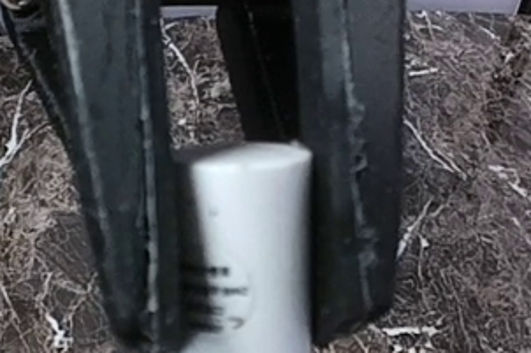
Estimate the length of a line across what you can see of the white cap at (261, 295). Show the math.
Real size ≈ 1.2 cm
Edge pixels: (185, 295), (308, 295)
Apparent size = 308 - 185 = 123 px
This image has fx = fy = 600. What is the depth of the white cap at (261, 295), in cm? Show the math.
Depth = focal length × real size / apparent size = 600 × 1.2 / 123 = 5.9 cm
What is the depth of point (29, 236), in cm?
43.1
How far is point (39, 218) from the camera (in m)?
0.442
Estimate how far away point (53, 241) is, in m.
0.429
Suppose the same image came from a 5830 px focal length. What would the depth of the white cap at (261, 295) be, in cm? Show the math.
Depth = focal length × real size / apparent size = 5830 × 1.2 / 123 = 56.9 cm
